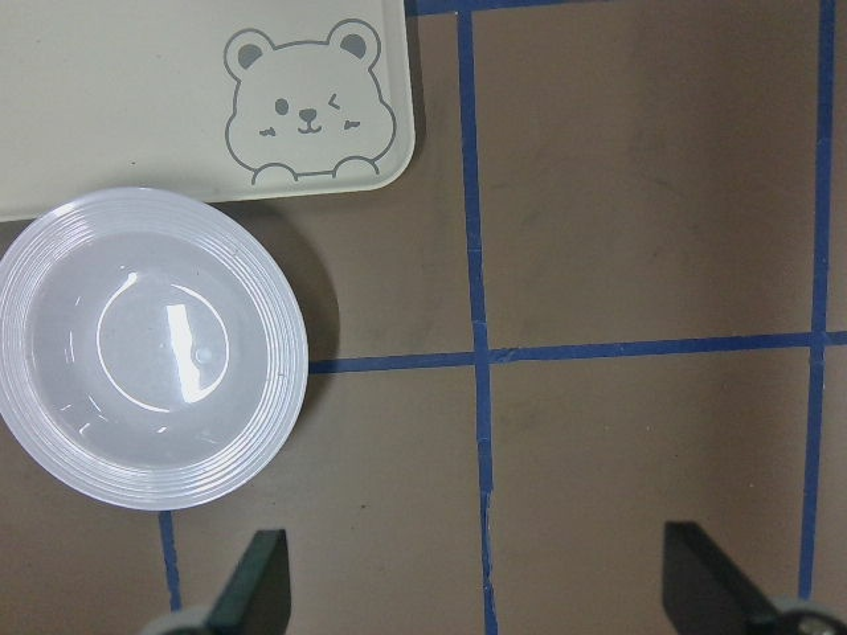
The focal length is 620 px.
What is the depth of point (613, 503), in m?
0.457
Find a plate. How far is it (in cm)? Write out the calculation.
Location: (154, 356)
Opposite edges: (154, 189), (154, 508)
Span in pixels = 508 - 189 = 319 px
Physical span: about 22.1 cm
Distance = focal length * physical span / span in pixels = 620 * 22.1 / 319 = 43.0 cm
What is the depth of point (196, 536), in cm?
47.3
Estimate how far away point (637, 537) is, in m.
0.462
